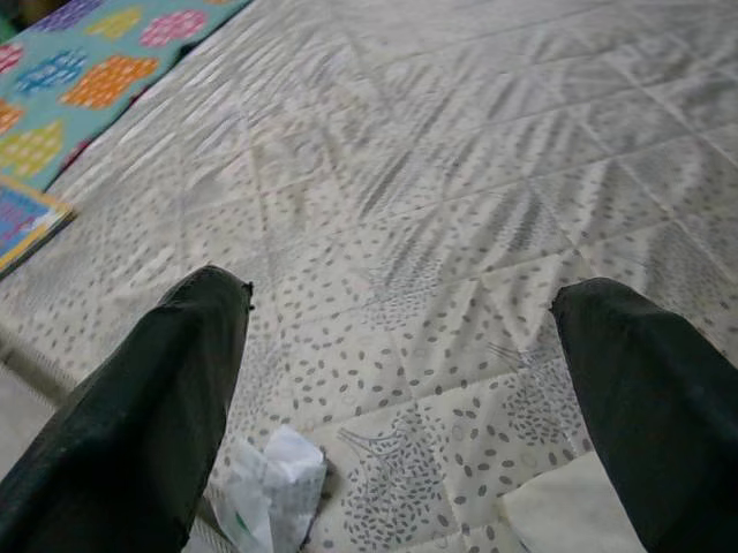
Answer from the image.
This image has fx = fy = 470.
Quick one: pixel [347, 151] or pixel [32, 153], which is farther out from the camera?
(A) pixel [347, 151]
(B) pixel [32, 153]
(B) pixel [32, 153]
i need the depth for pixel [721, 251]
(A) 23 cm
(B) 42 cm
(B) 42 cm
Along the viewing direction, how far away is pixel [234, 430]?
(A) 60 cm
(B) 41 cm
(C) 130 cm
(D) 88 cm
(B) 41 cm
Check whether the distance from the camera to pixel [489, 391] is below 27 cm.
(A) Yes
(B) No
(B) No
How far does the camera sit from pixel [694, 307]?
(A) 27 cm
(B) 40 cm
(B) 40 cm
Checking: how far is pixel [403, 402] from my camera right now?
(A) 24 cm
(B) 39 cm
(B) 39 cm
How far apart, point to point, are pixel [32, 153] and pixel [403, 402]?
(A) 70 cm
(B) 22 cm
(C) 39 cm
(A) 70 cm
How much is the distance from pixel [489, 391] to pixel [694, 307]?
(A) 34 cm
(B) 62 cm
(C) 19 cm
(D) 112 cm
(C) 19 cm
